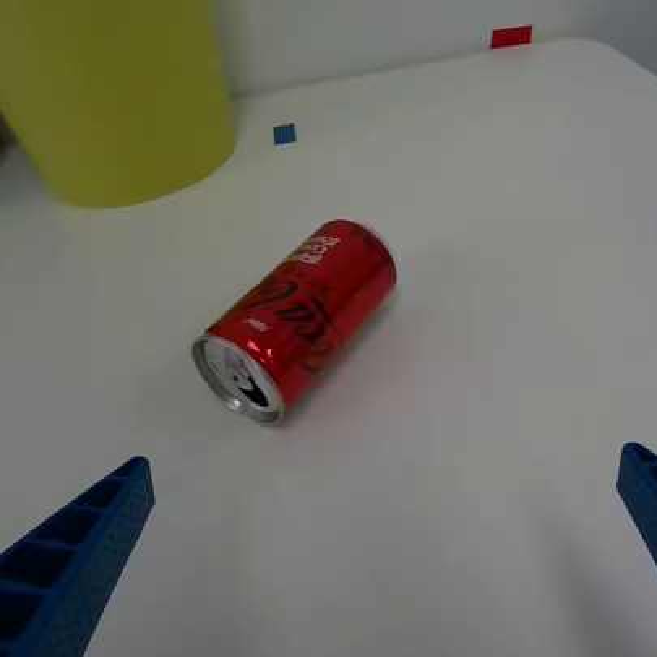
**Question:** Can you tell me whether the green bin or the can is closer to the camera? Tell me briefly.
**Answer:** For the green bin versus the can, closer to the camera is the can.

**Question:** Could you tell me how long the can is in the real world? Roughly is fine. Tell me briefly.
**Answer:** A ruler laid along the can would read about 0.11 m.

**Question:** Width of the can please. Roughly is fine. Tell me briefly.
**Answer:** To grasp the can, the gripper must open about 0.05 m.

